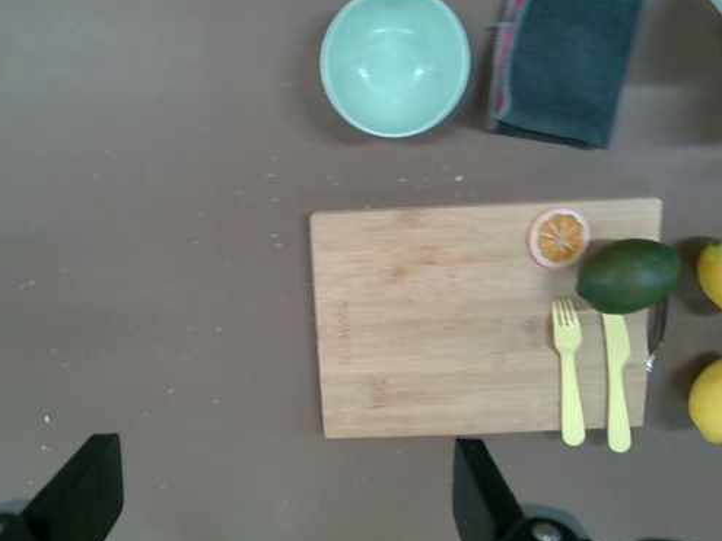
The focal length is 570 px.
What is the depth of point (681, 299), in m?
0.557
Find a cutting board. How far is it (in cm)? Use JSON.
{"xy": [435, 346], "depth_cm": 56.1}
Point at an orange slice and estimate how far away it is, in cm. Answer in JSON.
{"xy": [557, 236], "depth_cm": 52.7}
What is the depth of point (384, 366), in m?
0.568
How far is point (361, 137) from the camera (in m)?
0.532
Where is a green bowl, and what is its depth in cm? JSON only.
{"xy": [396, 47], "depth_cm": 49.7}
